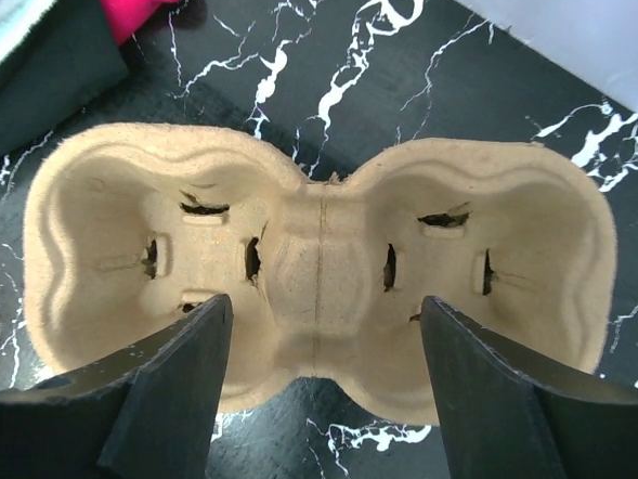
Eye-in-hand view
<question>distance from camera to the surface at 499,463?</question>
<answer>around 80 mm</answer>
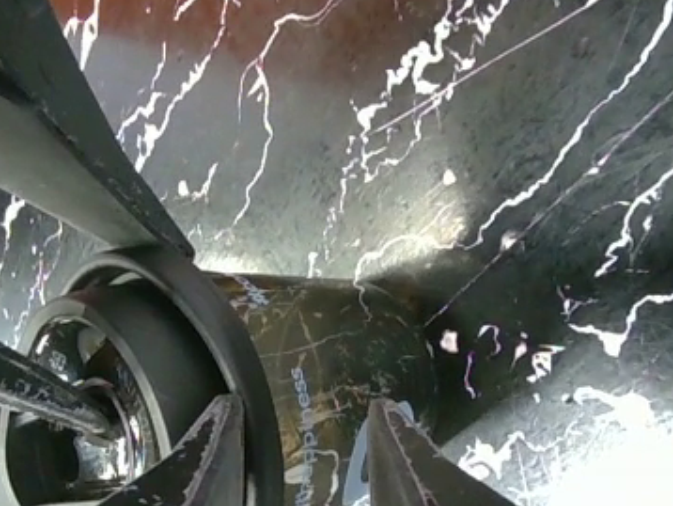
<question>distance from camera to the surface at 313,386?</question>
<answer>around 167 mm</answer>
